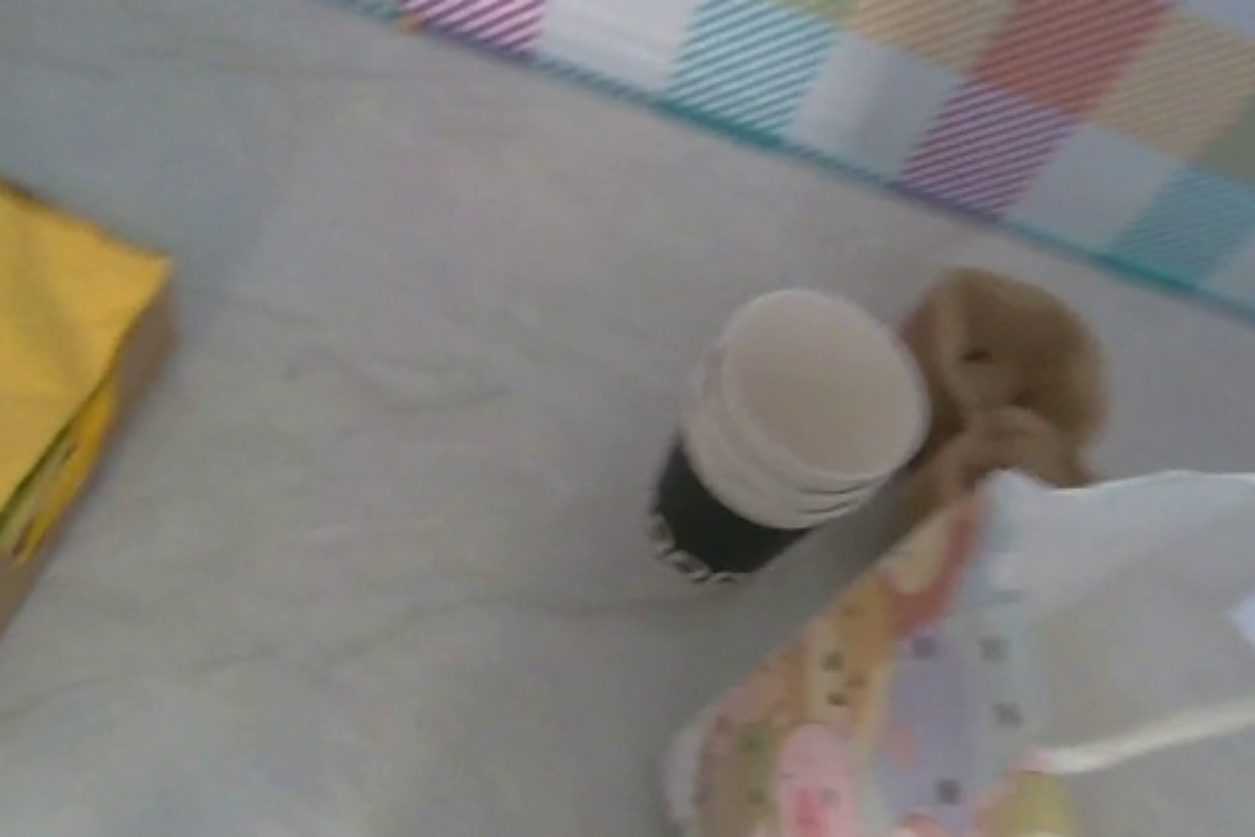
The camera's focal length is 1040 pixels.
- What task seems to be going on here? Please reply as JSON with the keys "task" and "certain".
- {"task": "possibly picking up or tidying items on a surface", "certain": false}
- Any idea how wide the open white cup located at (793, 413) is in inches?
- 3.3 inches
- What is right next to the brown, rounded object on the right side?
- A stack of paper cups
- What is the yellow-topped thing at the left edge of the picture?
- A yellow and brown package or box
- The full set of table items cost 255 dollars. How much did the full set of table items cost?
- The full set of table items cost 255 dollars.
